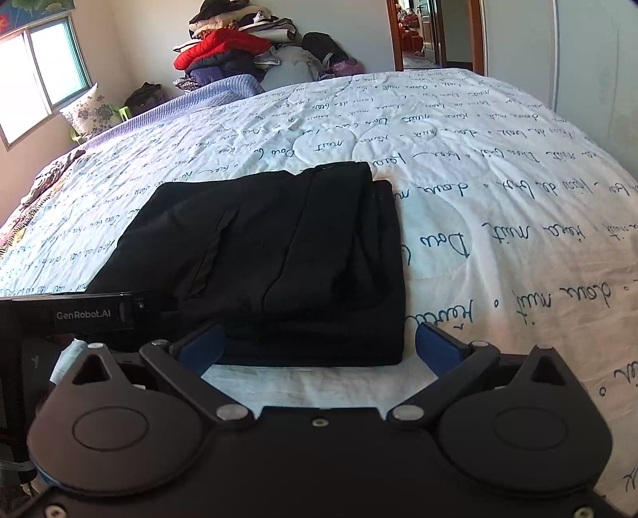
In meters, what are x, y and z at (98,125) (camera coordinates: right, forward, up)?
(-1.902, 1.808, 1.117)

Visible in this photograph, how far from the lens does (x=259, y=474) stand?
1.56 inches

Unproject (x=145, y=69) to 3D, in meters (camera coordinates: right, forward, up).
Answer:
(-1.860, 2.245, 1.972)

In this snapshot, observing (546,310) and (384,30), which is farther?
(384,30)

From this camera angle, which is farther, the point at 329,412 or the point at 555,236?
the point at 555,236

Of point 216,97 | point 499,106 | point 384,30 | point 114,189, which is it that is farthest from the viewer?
point 384,30

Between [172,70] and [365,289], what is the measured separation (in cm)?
323.1

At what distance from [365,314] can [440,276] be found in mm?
57

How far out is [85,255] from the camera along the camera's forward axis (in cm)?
36.6

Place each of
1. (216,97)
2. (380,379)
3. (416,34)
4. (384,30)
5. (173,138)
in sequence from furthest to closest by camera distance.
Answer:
1. (416,34)
2. (384,30)
3. (216,97)
4. (173,138)
5. (380,379)

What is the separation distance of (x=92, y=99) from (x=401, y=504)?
9.771 ft

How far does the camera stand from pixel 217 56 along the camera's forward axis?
1.62 m

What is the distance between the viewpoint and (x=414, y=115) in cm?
38.3

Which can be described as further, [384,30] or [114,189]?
[384,30]

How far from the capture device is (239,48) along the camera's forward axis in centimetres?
168.9

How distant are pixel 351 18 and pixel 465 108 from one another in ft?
7.81

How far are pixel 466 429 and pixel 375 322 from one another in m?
0.12

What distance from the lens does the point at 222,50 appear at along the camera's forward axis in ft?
5.24

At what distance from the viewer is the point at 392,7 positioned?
1.83 meters

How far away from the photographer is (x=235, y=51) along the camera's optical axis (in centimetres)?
167.4

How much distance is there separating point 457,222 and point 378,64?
8.761 ft

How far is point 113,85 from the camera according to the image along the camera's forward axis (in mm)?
2106

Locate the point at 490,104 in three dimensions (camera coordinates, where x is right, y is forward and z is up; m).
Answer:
(0.271, 0.375, 0.245)
